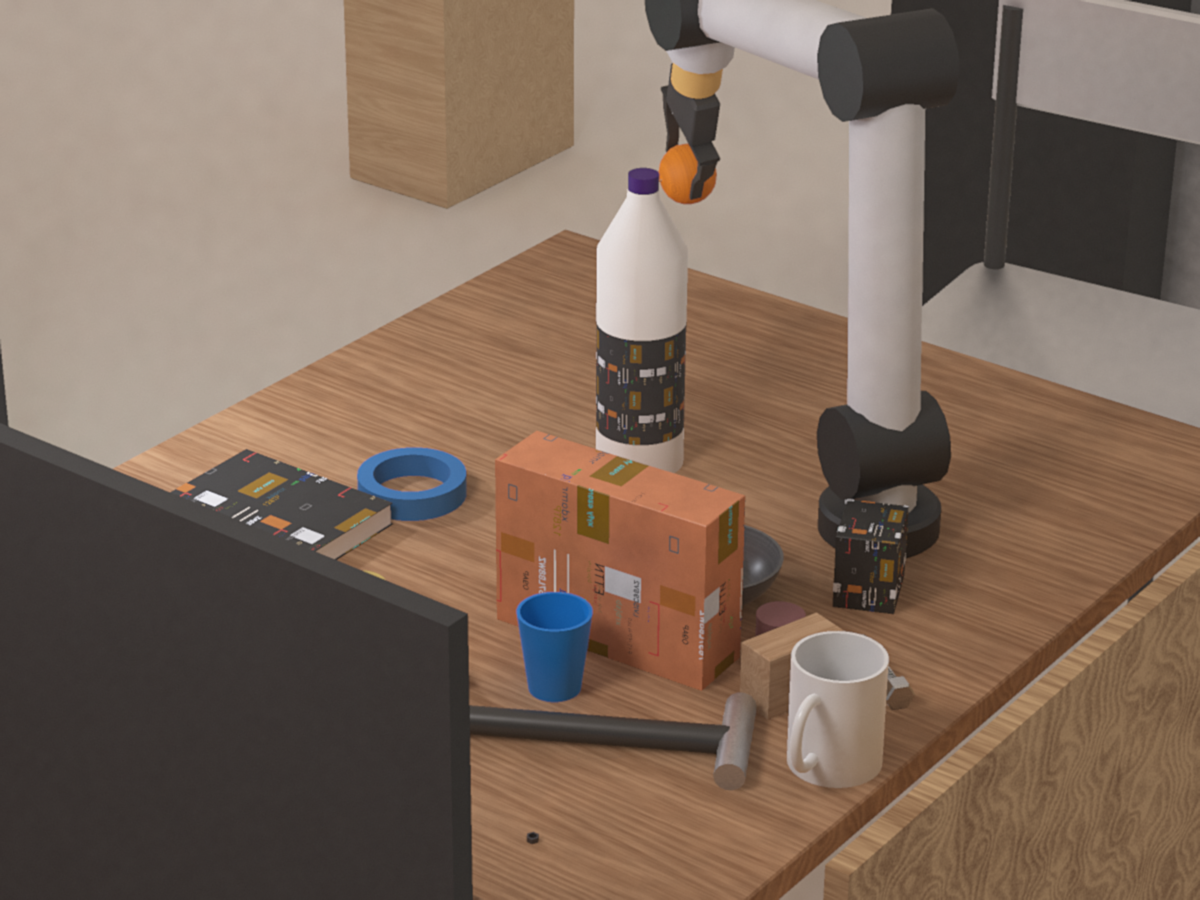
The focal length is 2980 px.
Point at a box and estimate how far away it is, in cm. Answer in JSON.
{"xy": [624, 554], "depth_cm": 260.1}
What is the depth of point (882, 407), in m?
2.770
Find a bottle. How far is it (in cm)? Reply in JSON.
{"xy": [642, 330], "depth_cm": 287.6}
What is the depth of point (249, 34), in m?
6.019
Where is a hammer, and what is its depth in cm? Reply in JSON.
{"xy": [634, 733], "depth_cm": 252.1}
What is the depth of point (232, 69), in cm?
584.4
